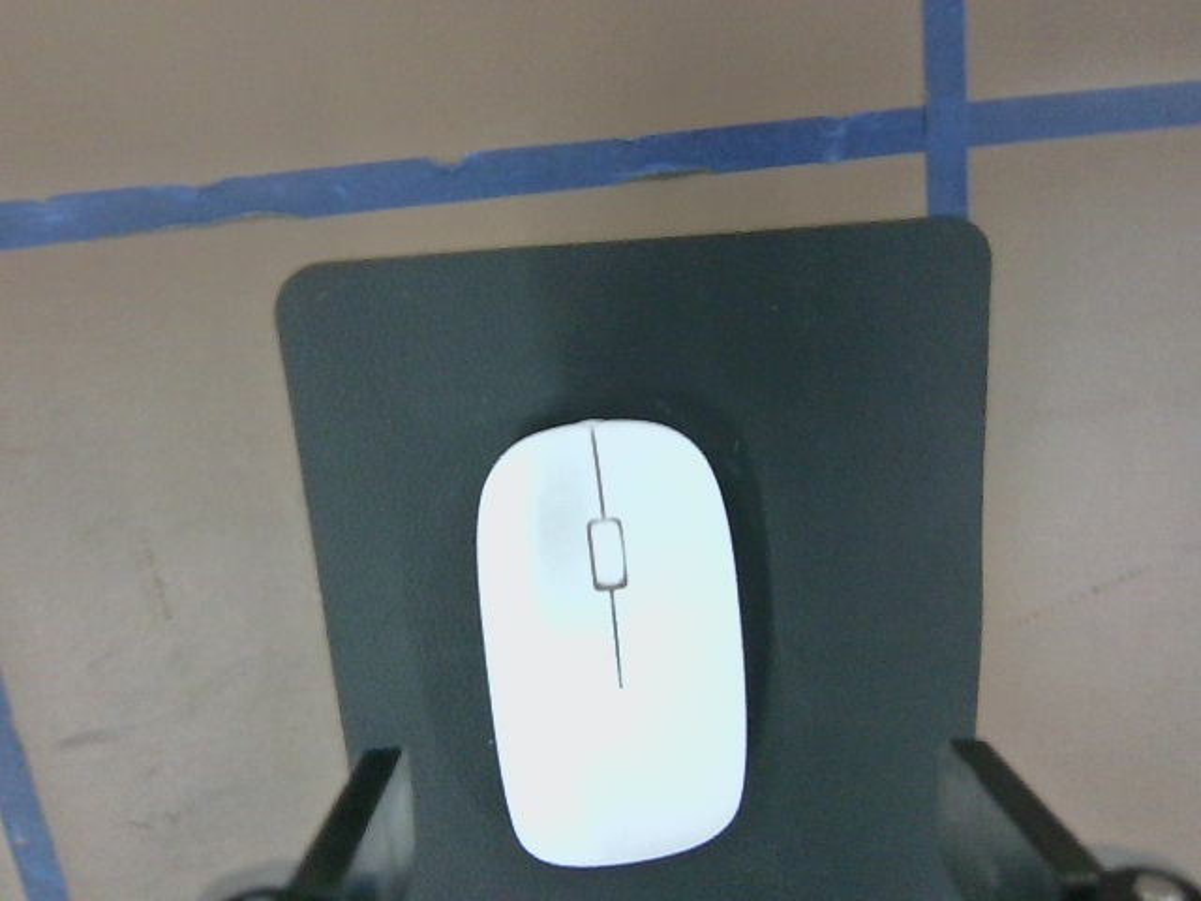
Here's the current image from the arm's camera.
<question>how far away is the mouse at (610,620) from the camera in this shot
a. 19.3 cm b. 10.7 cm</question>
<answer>a. 19.3 cm</answer>
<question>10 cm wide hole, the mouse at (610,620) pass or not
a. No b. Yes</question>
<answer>b. Yes</answer>
